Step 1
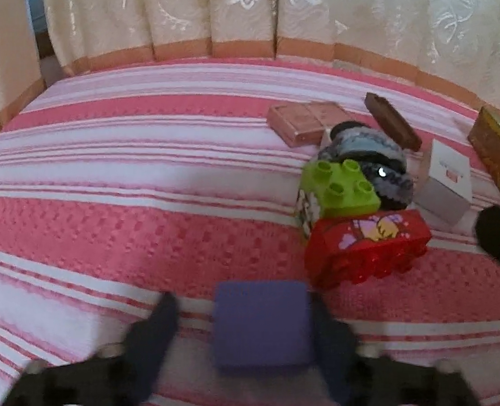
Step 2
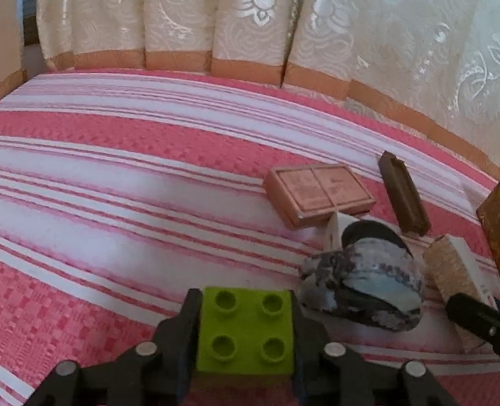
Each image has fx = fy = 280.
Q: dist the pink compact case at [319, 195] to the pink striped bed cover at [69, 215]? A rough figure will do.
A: 16 cm
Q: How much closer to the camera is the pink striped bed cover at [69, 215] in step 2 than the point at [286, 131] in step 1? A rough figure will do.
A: 6 cm
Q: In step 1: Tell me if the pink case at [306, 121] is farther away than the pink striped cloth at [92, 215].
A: yep
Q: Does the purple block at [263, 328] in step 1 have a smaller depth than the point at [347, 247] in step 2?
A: yep
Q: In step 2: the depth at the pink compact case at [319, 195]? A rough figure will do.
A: 17 cm
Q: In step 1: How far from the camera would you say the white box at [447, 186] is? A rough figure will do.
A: 16 cm
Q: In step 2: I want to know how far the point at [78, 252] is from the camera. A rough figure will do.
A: 13 cm
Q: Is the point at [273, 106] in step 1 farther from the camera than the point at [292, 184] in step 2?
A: yep
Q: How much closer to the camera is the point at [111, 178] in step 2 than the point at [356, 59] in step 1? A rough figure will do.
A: 21 cm
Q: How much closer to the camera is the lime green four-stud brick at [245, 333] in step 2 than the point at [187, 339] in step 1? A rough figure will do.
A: 3 cm
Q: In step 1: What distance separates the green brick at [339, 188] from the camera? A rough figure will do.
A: 12 cm
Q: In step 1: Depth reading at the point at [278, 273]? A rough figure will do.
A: 14 cm
